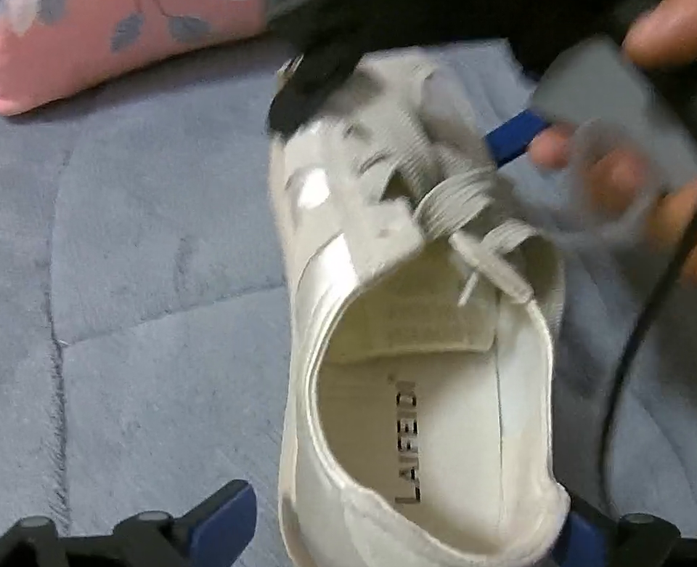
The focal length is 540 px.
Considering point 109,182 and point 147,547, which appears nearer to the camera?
point 147,547

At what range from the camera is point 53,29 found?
29.5 centimetres

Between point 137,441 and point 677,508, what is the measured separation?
0.785ft

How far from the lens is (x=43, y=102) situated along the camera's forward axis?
0.342 m

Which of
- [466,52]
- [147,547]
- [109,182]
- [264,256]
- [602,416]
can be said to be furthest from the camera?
[466,52]

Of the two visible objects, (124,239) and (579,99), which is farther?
(124,239)

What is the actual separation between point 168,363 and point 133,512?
68mm

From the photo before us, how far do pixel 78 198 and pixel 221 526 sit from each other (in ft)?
0.808

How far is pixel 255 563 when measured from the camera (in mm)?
176

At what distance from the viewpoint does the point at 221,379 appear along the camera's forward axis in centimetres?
22.5

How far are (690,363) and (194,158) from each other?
30.6cm

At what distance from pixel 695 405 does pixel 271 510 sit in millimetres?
210

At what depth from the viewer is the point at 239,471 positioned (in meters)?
0.199

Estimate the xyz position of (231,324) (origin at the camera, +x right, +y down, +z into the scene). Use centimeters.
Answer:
(-5.3, 1.8, 24.2)

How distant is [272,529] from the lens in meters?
0.184

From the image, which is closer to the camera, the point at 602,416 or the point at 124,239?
the point at 602,416

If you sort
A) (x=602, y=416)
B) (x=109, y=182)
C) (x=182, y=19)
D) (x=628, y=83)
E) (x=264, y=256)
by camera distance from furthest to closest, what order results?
(x=182, y=19), (x=109, y=182), (x=264, y=256), (x=602, y=416), (x=628, y=83)

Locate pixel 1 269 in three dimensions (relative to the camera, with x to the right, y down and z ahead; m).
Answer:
(-0.196, -0.015, 0.259)

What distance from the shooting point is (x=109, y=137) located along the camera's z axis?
330 mm

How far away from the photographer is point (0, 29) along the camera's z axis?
0.277 meters

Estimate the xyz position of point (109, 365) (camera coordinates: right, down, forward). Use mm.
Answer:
(-109, 34, 227)

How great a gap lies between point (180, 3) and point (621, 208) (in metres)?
0.321

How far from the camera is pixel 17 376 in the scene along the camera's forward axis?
0.723ft
